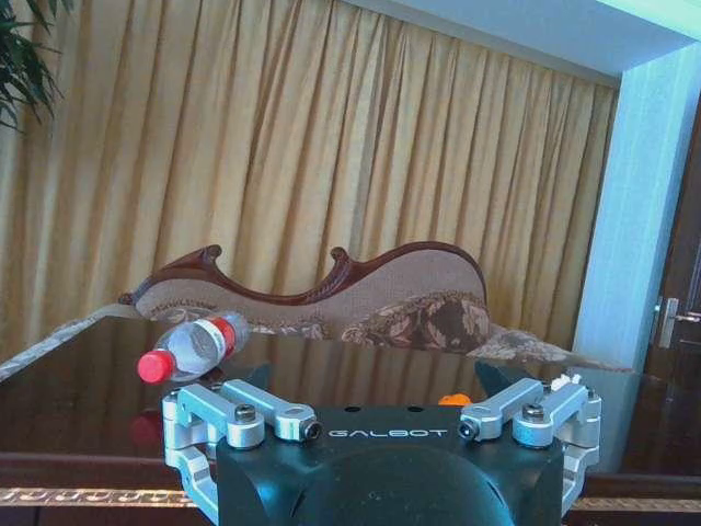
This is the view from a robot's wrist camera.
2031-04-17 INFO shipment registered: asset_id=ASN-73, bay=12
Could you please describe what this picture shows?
A robot gripper is in front of a dark, glossy table, with a carved wooden sofa and long golden curtains behind it.
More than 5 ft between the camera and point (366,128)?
yes
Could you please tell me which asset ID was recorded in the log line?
The recorded asset ID is ASN-73.
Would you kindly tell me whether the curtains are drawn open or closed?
The curtains are drawn closed.
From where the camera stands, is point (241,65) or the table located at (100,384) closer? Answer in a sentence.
In the depth comparison of point (241,65) and the table located at (100,384), the closer one is the table located at (100,384).
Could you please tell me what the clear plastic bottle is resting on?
The dark, glossy table.
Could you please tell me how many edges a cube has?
A cube has 12 edges.
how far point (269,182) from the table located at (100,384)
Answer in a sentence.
The Euclidean distance from point (269,182) to the table located at (100,384) measures 6.9 ft.
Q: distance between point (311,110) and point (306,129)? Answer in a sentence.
Going straight from point (311,110) to point (306,129) covers 0.4 ft.
